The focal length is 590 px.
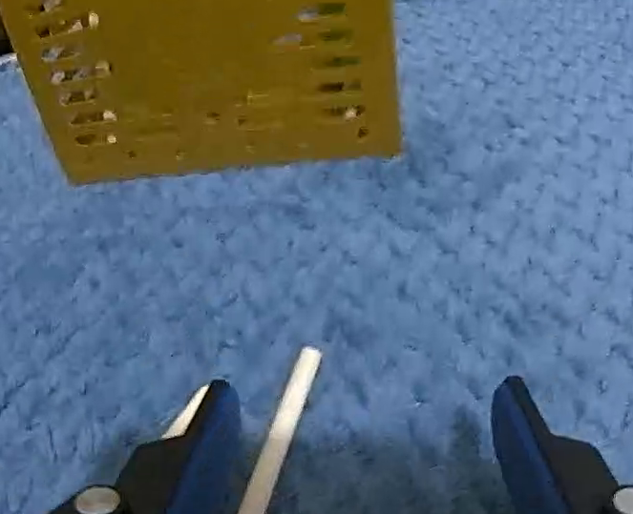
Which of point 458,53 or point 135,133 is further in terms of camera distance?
point 458,53

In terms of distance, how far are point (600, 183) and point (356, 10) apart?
0.111 meters

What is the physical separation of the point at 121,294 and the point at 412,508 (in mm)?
122

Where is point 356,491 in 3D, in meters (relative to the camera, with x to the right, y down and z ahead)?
(0.009, 0.058, 0.137)

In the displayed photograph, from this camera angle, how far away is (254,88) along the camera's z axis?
0.215 m

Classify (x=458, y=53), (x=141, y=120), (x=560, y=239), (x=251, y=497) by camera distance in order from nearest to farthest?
(x=251, y=497) < (x=560, y=239) < (x=141, y=120) < (x=458, y=53)

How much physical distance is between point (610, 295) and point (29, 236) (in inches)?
8.80

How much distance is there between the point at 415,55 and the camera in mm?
291

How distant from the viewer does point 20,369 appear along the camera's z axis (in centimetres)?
17.8

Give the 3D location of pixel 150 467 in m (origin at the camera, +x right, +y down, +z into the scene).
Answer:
(-0.028, 0.035, 0.090)

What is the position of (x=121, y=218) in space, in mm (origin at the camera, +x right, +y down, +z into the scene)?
(-79, -15, 228)

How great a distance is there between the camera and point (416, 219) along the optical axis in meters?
0.203

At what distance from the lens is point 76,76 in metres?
0.214

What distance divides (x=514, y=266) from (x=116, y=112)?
0.537 feet

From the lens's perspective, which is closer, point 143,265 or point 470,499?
point 470,499

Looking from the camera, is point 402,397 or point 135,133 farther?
point 135,133

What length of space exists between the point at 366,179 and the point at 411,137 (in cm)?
3.2

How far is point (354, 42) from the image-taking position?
0.200 meters

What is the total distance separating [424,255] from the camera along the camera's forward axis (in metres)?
0.191

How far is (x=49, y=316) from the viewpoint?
0.639 feet

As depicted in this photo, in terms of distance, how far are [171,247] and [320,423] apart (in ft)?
0.305

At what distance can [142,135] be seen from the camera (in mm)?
233

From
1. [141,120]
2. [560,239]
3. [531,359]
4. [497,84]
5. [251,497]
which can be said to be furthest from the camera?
[497,84]
